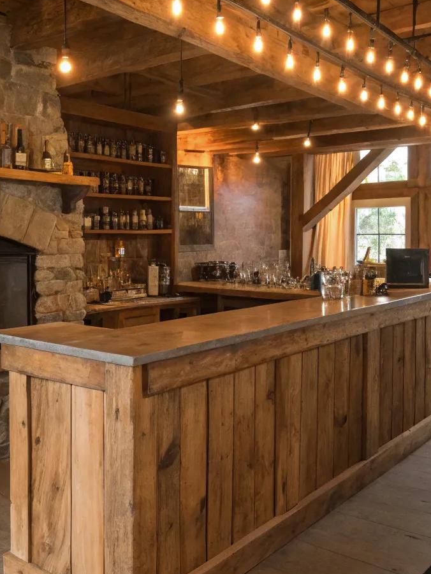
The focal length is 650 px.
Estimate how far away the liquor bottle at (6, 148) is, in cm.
421.5
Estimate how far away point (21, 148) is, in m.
4.266
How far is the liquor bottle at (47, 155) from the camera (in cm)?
448.4
